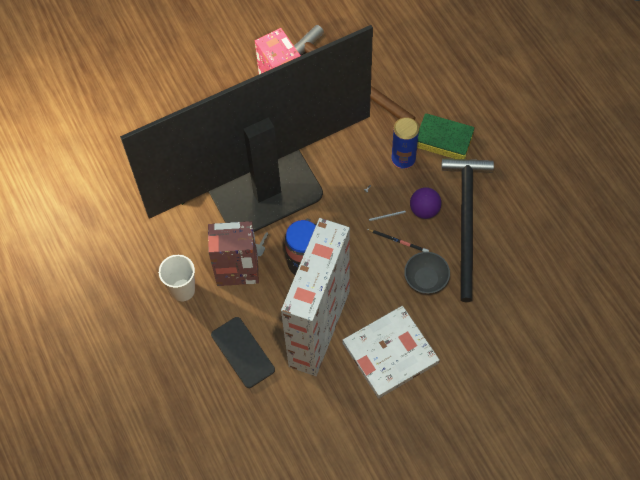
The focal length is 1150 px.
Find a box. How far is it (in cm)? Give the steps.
Location: (233, 253)
Endpoints: (209, 255), (256, 252)
Apparent size = sqrt((256 - 209)^2 + (255 - 252)^2) = 47 px
True size: about 9.2 cm
Depth = focal length * true size / apparent size = 1150 * 9.2 / 47 = 225.1 cm
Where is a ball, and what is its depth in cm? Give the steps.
Location: (425, 203)
Endpoints: (414, 192), (436, 214)
Apparent size = sqrt((436 - 414)^2 + (214 - 192)^2) = 31 px
True size: about 6.5 cm
Depth = focal length * true size / apparent size = 1150 * 6.5 / 31 = 241.1 cm
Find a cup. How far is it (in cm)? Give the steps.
Location: (178, 276)
Endpoints: (177, 255), (177, 299)
Apparent size = 299 - 255 = 44 px
True size: about 9.1 cm
Depth = focal length * true size / apparent size = 1150 * 9.1 / 44 = 237.8 cm
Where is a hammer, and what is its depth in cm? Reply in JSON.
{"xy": [467, 216], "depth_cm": 242.1}
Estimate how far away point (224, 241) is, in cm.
225.0
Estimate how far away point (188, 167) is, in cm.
225.3
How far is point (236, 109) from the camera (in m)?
2.162
